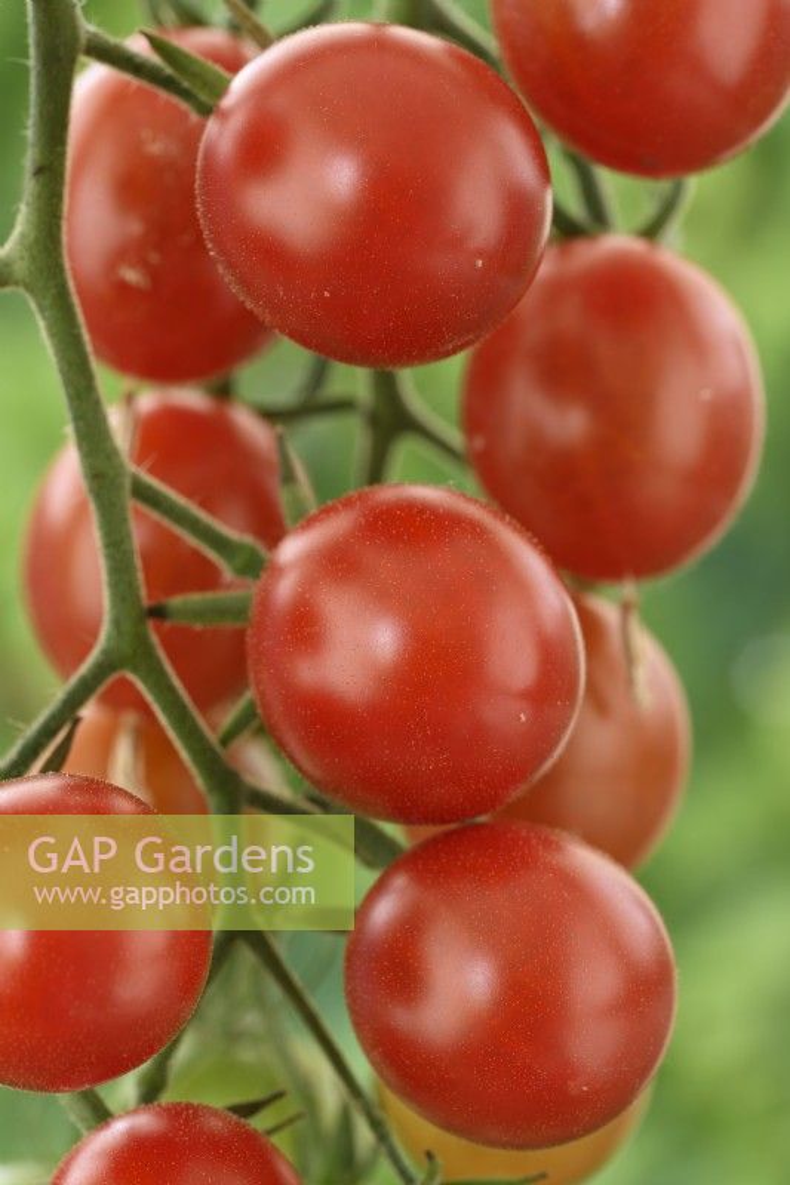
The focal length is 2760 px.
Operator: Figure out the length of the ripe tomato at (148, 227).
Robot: about 3.0 cm
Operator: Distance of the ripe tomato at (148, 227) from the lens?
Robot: about 23.8 cm
